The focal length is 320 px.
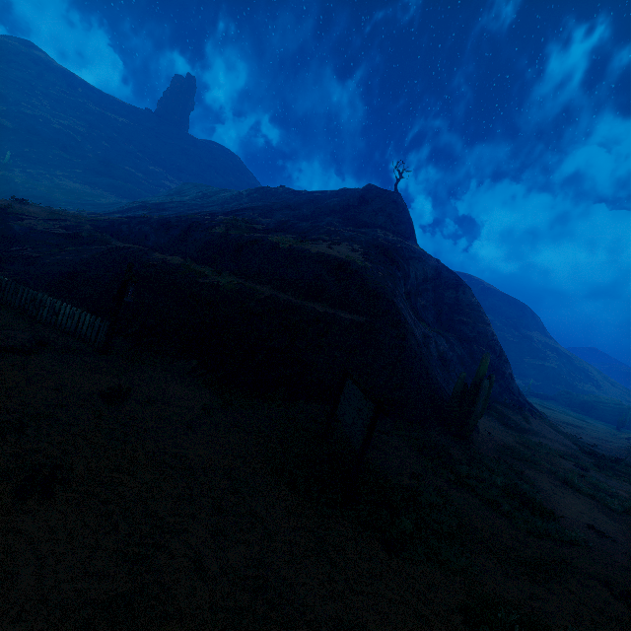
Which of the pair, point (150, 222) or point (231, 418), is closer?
point (231, 418)

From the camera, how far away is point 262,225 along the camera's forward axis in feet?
95.1

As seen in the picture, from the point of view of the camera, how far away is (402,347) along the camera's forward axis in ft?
49.9

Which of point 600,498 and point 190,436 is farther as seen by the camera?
point 600,498

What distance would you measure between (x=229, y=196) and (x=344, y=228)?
29.8 meters

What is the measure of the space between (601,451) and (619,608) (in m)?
25.8

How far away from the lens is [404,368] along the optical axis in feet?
49.0

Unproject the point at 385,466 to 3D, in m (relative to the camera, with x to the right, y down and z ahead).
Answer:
(1.99, 4.32, 9.02)

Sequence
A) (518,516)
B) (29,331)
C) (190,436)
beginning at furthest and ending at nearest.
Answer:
1. (29,331)
2. (518,516)
3. (190,436)

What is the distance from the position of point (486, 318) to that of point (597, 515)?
24.4 m

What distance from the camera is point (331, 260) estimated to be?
18016 millimetres

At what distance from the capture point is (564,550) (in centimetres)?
756

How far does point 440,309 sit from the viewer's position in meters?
31.2

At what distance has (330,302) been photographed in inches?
634

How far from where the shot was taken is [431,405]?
1559cm

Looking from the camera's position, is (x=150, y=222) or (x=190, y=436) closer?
(x=190, y=436)

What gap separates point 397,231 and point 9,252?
33336mm

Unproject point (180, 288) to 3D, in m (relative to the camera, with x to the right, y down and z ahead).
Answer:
(-5.83, -1.17, 13.67)

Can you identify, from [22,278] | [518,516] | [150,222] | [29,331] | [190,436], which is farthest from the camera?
[150,222]

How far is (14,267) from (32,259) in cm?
147

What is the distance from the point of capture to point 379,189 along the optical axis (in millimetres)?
40562

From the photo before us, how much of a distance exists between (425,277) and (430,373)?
589 inches

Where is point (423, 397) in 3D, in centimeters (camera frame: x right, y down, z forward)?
(523, 399, 1529)
